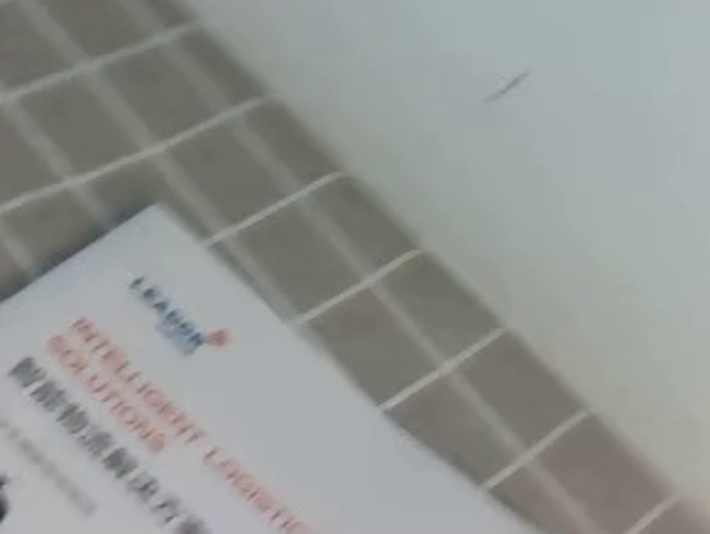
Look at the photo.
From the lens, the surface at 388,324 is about 602 millimetres away.
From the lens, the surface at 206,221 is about 603 millimetres away.
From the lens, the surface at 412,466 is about 561 millimetres away.
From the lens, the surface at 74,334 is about 543 millimetres away.
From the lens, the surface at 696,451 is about 583 millimetres away.
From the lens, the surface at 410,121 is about 617 millimetres away.
